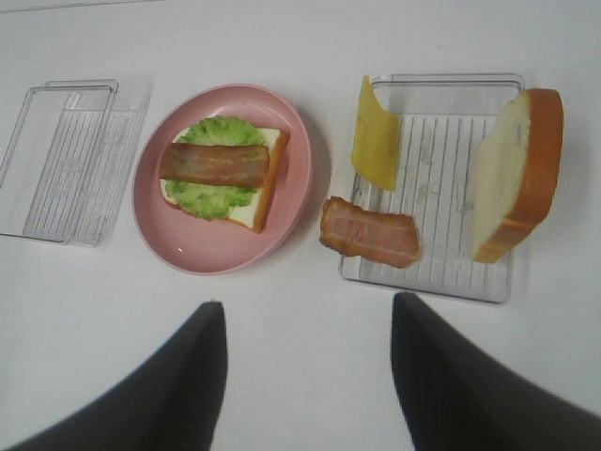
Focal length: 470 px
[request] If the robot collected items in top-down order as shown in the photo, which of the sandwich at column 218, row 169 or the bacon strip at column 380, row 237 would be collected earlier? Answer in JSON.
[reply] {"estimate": "the sandwich"}
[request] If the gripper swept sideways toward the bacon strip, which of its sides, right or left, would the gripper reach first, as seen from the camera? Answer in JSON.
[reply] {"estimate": "left"}
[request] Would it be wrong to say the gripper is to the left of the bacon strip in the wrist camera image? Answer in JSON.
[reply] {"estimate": "no"}
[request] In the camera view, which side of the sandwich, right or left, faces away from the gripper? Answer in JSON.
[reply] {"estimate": "left"}
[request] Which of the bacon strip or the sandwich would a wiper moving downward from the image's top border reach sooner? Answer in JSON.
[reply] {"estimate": "the sandwich"}
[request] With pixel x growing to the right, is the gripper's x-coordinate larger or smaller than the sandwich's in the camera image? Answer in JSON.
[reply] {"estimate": "larger"}
